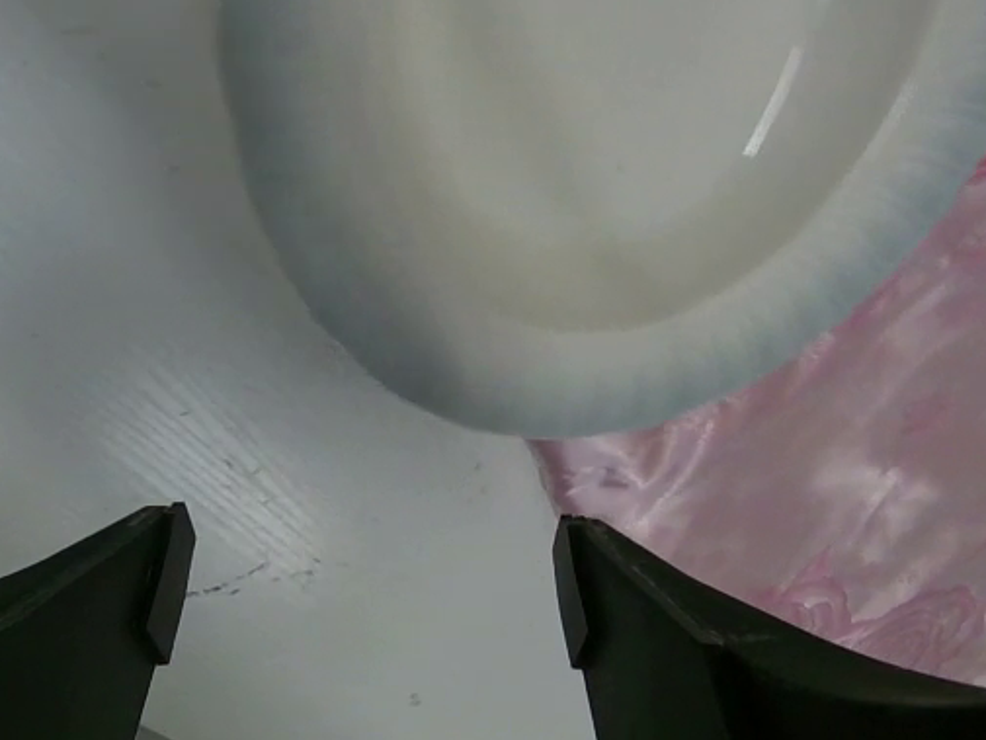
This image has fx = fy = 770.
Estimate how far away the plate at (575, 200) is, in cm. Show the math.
Physical size: about 19.4 cm
Edges: (254, 202), (949, 202)
Size in pixels = 949 - 254 = 695 px
Distance from the camera = focal length * physical size / size in pixels = 770 * 19.4 / 695 = 21.5 cm
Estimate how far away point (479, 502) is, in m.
0.288
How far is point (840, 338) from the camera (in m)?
0.278
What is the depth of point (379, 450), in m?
0.261
